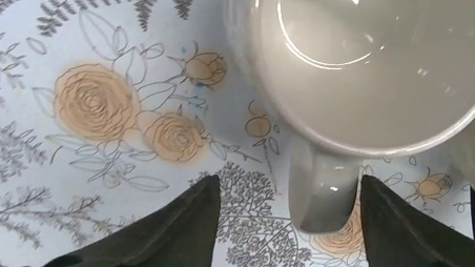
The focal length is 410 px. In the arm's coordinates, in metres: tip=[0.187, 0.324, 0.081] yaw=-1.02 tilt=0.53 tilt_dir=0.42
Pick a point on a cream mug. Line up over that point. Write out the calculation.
Cream mug: at (329, 5)
Spot straight below the gripper: (289, 184)
Error right in the picture ~ 0.022 m
Error up in the picture ~ 0.059 m
Picture right, in the arm's axes = (cos(yaw), sin(yaw)) = (cos(-1.02), sin(-1.02)) = (0.523, -0.852)
Picture up, in the arm's axes = (-sin(yaw), cos(yaw)) = (0.852, 0.523)
Move = error right * picture right + error up * picture up = 0.022 * (0.523, -0.852) + 0.059 * (0.852, 0.523) = (0.062, 0.012) m
New position = tip + move = (0.187, 0.324) + (0.062, 0.012) = (0.249, 0.336) m
Distance to move = sqrt(0.062**2 + 0.012**2) = 0.063 m
Lined up already (within 0.02 m)? 0.063 >= 0.02, so no
